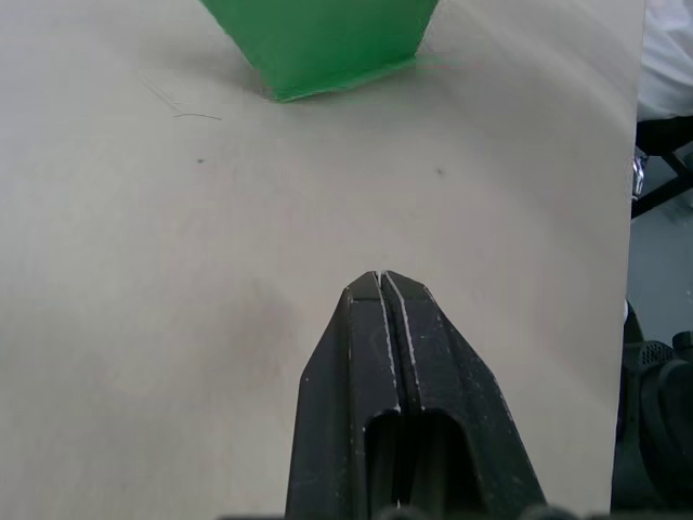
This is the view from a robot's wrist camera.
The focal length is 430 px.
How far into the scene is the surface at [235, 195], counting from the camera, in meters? Roughly 0.159 m.
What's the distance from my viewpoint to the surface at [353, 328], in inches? 2.7 in, roughly.
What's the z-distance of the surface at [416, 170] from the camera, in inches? 8.1 in.
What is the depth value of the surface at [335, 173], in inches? It's about 7.3 in away.
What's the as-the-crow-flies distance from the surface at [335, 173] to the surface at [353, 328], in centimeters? Looks like 12.5 cm.
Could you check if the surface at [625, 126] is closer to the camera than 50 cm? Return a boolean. true
